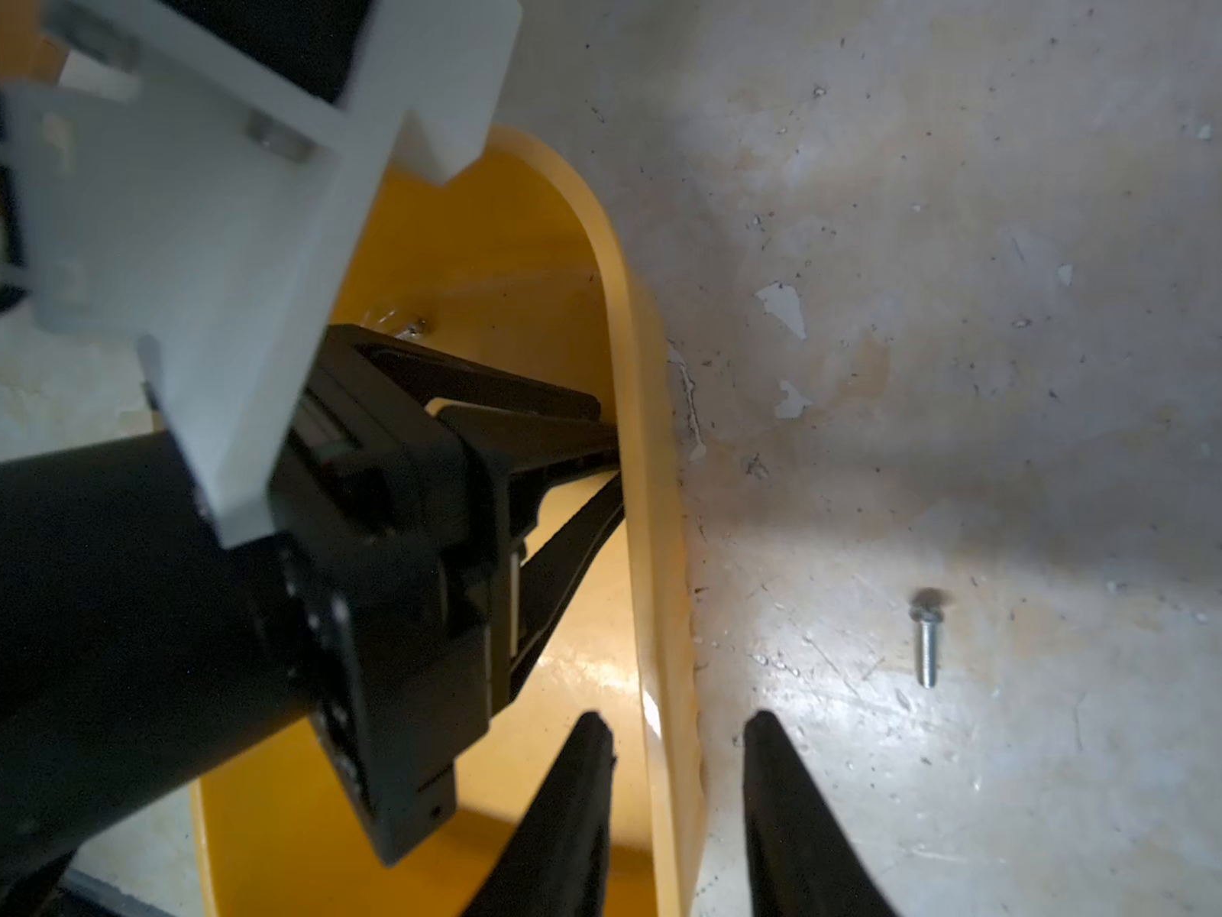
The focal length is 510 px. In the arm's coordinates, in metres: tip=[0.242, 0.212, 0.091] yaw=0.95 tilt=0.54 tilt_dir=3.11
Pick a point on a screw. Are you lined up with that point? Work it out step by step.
Screw: at (926, 616)
Going straight down, the gripper lands at: (727, 607)
Error right in the image: about 0.060 m
Error up in the image: about 0.004 m
Image right, in the arm's axes = (cos(yaw), sin(yaw)) = (cos(0.95), sin(0.95)) = (0.582, 0.813)
Image up, in the arm's axes = (-sin(yaw), cos(yaw)) = (-0.813, 0.582)
Move = error right * image right + error up * image up = 0.060 * (0.582, 0.813) + 0.004 * (-0.813, 0.582) = (0.032, 0.051) m
Target = tip + move = (0.242, 0.212) + (0.032, 0.051) = (0.274, 0.263) m
Length of the move = sqrt(0.032^2 + 0.051^2) = 0.060 m
Lined up (within 0.02 m)? 0.060 >= 0.02, so no
